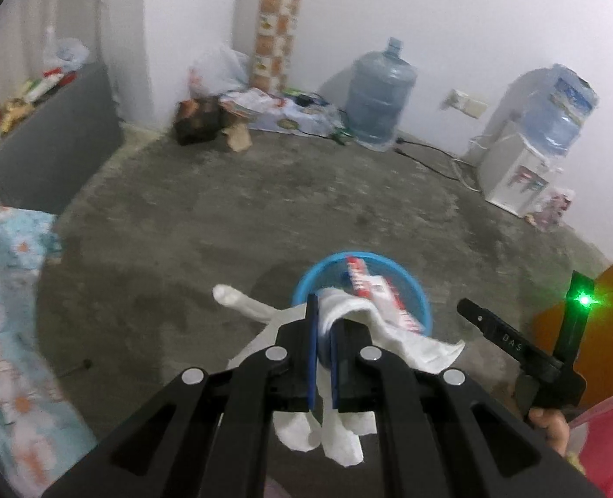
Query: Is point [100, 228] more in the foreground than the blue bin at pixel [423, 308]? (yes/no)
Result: no
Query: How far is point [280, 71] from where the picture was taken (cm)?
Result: 102.1 centimetres, roughly.
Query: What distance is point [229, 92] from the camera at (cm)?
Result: It's about 100.6 centimetres away.
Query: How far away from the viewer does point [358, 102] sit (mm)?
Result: Roughly 980 millimetres from the viewpoint.
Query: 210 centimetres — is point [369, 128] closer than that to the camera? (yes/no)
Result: yes
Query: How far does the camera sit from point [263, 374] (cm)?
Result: About 7.0 centimetres from the camera.
